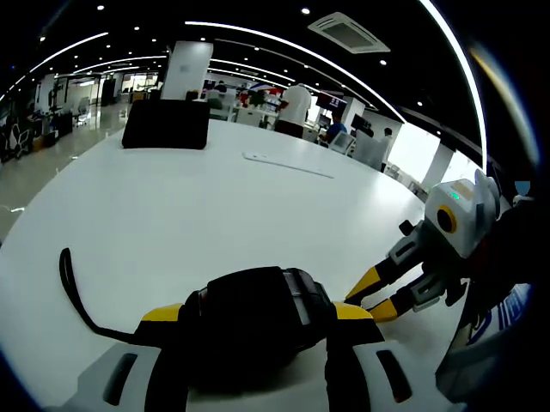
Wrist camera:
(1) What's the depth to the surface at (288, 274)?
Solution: 8.5 cm
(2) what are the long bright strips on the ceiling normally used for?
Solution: They're used to light up the room.
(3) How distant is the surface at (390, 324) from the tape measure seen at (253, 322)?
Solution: 20.3 cm
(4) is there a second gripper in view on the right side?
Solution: Yes, on the right.
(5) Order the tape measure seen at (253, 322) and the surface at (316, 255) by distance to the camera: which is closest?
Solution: The tape measure seen at (253, 322)
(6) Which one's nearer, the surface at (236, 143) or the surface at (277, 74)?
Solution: The surface at (236, 143)
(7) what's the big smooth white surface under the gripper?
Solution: It's a white tabletop.
